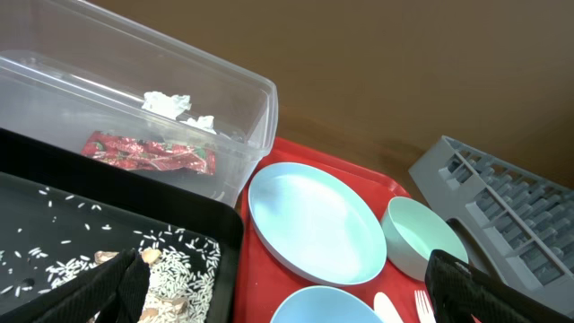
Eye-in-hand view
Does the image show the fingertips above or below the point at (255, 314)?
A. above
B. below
A. above
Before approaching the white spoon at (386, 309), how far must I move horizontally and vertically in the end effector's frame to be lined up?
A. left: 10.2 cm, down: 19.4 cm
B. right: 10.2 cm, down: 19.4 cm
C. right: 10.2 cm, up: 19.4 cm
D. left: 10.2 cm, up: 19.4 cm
B. right: 10.2 cm, down: 19.4 cm
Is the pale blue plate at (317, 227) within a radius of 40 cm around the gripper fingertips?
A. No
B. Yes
B. Yes
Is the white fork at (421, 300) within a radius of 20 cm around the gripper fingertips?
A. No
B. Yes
A. No
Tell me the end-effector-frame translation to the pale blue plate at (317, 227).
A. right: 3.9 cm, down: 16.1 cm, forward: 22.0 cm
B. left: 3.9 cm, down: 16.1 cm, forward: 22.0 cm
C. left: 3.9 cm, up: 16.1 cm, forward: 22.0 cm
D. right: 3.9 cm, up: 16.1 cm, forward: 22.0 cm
A. right: 3.9 cm, down: 16.1 cm, forward: 22.0 cm
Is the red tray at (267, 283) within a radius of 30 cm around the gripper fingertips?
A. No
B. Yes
B. Yes
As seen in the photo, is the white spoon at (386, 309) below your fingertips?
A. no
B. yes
B. yes
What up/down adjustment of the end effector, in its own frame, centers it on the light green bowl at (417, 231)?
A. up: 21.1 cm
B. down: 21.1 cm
B. down: 21.1 cm
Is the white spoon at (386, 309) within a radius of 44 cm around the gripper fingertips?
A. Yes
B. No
A. Yes
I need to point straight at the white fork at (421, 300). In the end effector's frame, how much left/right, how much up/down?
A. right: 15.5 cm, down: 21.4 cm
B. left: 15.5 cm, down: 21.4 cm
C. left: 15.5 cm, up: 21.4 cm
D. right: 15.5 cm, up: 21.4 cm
A. right: 15.5 cm, down: 21.4 cm
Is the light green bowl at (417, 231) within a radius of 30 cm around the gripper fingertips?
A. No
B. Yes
A. No
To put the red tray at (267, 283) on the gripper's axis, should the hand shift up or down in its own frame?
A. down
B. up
A. down
